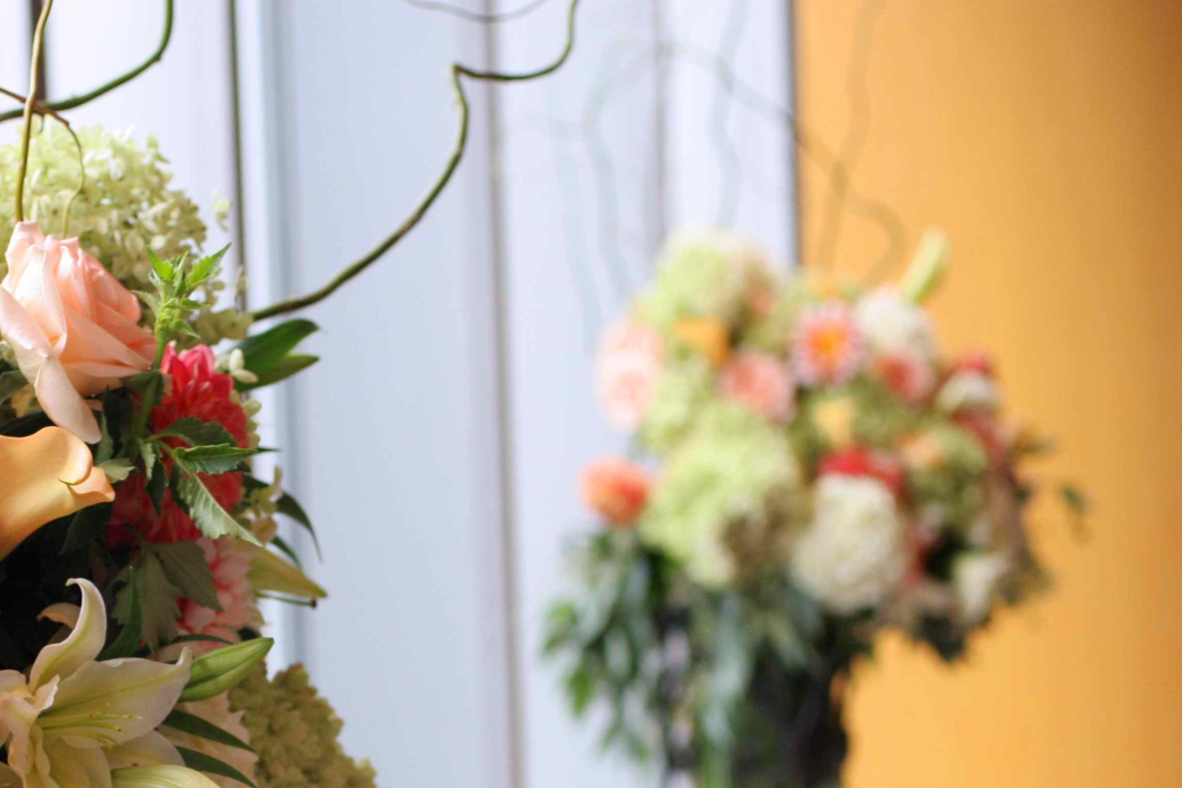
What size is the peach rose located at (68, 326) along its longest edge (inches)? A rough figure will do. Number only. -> 4
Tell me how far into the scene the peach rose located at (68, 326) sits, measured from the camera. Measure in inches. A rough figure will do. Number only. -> 44
